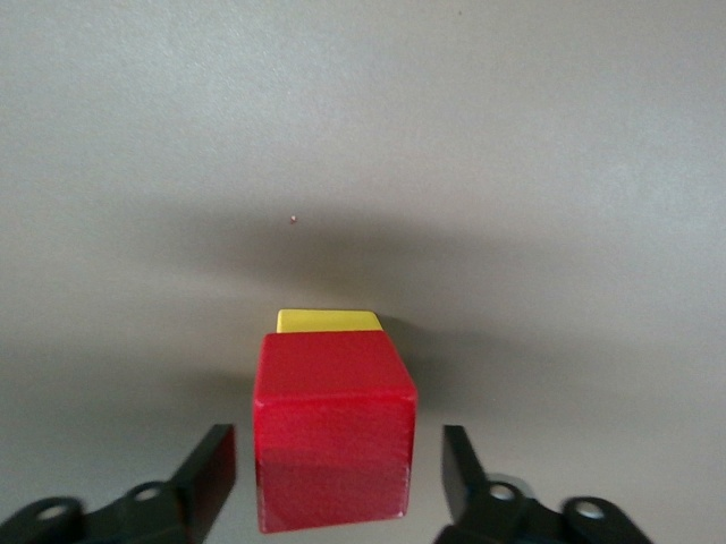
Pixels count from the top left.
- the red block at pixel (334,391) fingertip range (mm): 32
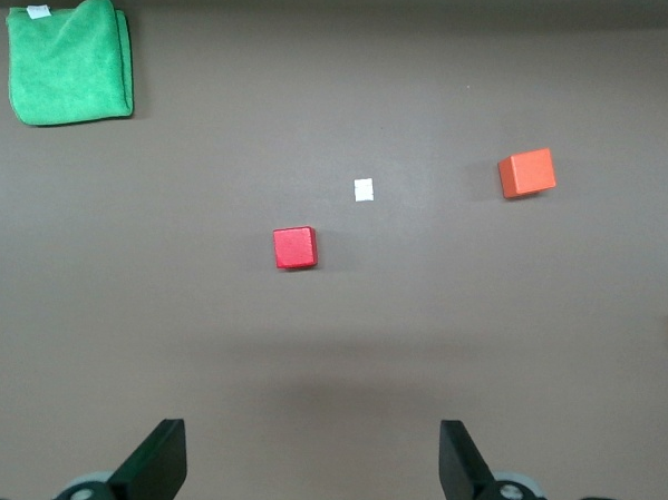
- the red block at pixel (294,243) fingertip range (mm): 401
